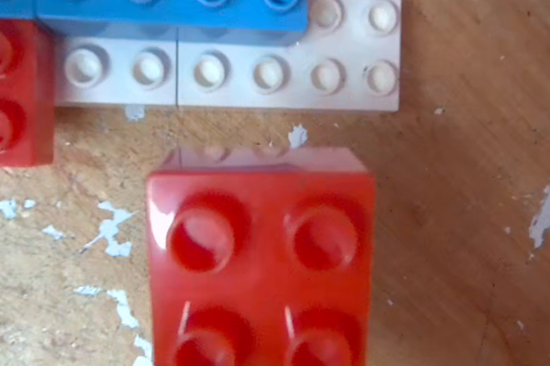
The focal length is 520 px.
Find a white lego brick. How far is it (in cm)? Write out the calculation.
Position in the image: (334, 70)
Opposite edges: (178, 46), (399, 51)
Size in pixels = √((399 - 178)² + (51 - 46)²) = 221 px
Real size ≈ 6.8 cm
Depth = focal length × real size / size in pixels = 520 × 6.8 / 221 = 16.0 cm
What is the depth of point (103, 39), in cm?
14.5
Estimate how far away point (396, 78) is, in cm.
16.3
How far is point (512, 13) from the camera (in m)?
0.179
